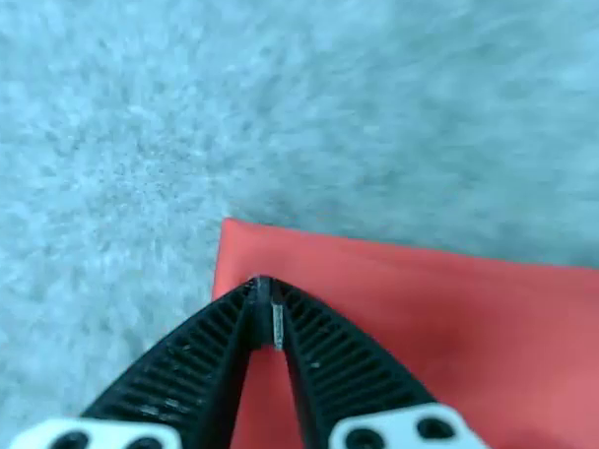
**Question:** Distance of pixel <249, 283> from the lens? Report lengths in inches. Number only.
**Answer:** 4.9

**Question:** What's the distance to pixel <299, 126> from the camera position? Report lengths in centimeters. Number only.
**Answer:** 12.8

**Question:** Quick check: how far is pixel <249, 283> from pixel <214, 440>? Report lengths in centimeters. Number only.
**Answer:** 4.6

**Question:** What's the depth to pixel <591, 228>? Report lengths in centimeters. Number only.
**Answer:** 14.9

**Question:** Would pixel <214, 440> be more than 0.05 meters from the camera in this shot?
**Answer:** Yep.

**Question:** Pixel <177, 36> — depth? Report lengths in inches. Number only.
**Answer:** 4.7

